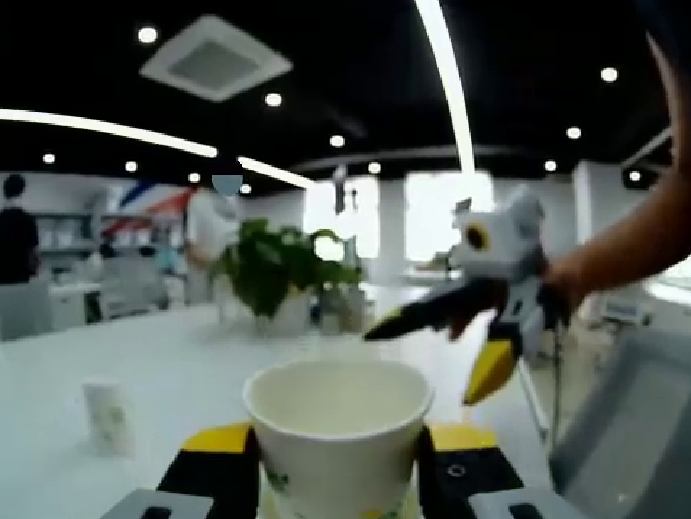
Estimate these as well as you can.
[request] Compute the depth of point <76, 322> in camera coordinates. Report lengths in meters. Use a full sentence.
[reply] Measured from the camera, point <76, 322> is 1.81 m away.
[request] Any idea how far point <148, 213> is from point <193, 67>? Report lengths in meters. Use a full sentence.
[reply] In the real scene, point <148, 213> and point <193, 67> are separated by 3.86 m, point to point.
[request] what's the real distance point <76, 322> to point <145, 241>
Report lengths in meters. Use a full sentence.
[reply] A straight line from point <76, 322> to point <145, 241> would be 3.26 m long.
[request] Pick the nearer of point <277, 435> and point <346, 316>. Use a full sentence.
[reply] For point <277, 435> versus point <346, 316>, closer to the camera is point <277, 435>.
